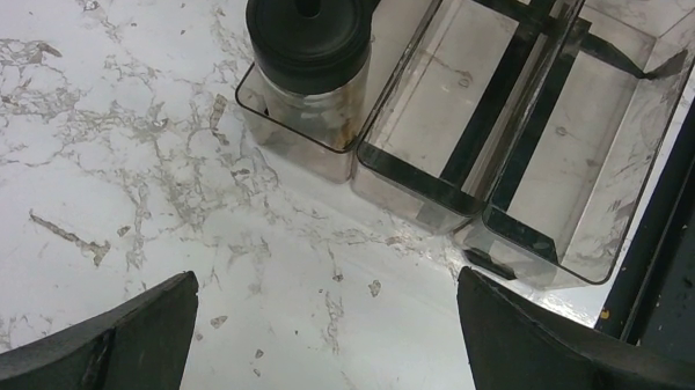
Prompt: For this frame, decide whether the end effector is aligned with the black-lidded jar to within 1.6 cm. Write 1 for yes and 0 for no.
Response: 0

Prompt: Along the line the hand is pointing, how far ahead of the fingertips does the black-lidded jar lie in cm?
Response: 13.0

